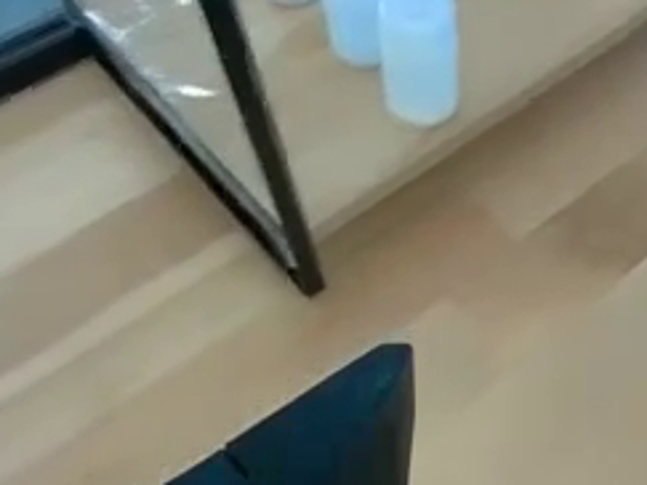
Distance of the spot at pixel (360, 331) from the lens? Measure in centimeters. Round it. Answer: 39 cm.
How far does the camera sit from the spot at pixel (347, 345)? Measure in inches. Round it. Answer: 15 in.
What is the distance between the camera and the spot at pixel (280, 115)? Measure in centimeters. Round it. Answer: 41 cm.
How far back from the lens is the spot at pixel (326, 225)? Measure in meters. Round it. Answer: 0.38 m.
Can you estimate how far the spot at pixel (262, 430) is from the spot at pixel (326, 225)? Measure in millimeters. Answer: 293 mm.
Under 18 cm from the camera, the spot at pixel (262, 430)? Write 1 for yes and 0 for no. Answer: 1
